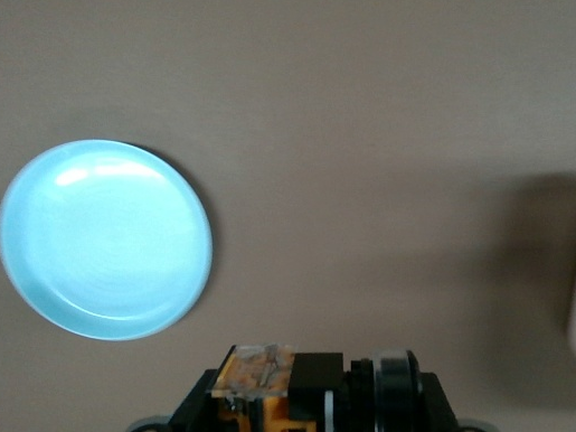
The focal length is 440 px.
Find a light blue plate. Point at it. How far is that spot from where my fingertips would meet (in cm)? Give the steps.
Where the fingertips would meet: at (319, 403), depth ≈ 16.4 cm
Light blue plate: at (105, 235), depth ≈ 40.2 cm
Forward = object depth − fingertip depth = 40.2 − 16.4 = 23.8 cm
Right of the fingertips ≈ -21.5 cm
Down from the fingertips ≈ -6.6 cm
Distance = √(forward² + right² + down²) = √(23.8² + (-21.5)² + (-6.6)²) = 32.7 cm
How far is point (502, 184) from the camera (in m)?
0.427
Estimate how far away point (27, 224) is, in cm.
39.3
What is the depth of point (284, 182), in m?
0.411
